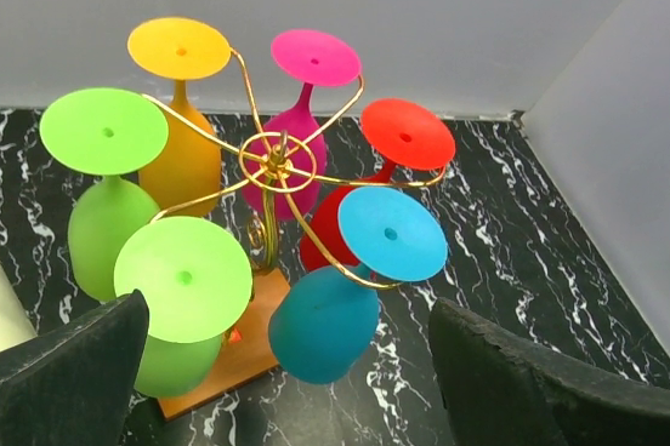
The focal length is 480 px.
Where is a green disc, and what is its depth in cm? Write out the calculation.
Pixel: (101, 131)
Opposite edges: (40, 131), (166, 131)
Size in the image = 166 - 40 = 126 px
Actual size ≈ 7.3 cm
Distance from the camera = focal length * actual size / size in the image = 480 * 7.3 / 126 = 27.8 cm
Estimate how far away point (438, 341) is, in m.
0.136
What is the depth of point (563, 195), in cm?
93.1
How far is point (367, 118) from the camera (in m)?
0.354
